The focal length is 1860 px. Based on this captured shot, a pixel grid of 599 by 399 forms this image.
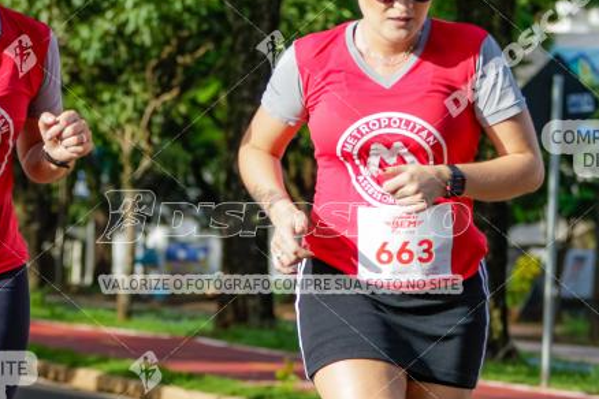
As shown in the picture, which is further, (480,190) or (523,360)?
(523,360)

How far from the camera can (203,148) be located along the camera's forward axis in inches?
1857

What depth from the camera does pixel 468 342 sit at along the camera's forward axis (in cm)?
515

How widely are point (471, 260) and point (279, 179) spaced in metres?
0.59

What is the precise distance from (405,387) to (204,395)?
11508 millimetres

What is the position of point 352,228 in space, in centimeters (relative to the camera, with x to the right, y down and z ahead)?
(15, 8, 512)

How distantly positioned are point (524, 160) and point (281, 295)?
134 ft

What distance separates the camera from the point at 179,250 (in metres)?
75.9

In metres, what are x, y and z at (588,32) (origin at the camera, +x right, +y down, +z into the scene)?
(11.47, -6.63, 74.15)

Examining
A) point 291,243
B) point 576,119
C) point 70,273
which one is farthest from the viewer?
point 70,273

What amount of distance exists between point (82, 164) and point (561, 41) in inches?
1514

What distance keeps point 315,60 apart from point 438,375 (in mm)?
945

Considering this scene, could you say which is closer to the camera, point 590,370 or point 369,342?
point 369,342

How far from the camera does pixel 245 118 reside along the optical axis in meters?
24.2

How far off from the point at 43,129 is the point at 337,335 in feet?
3.25

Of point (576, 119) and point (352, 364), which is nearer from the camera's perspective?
point (352, 364)

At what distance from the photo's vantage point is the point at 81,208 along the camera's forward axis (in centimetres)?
5523

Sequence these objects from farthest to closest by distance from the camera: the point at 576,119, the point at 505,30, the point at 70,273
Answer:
1. the point at 70,273
2. the point at 505,30
3. the point at 576,119

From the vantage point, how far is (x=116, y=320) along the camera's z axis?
29060 millimetres

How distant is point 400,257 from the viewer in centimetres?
510

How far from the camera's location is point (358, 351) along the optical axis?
504 cm

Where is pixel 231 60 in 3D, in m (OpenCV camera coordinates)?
(-0.88, -1.80, 24.26)

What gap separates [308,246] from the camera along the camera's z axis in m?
5.14
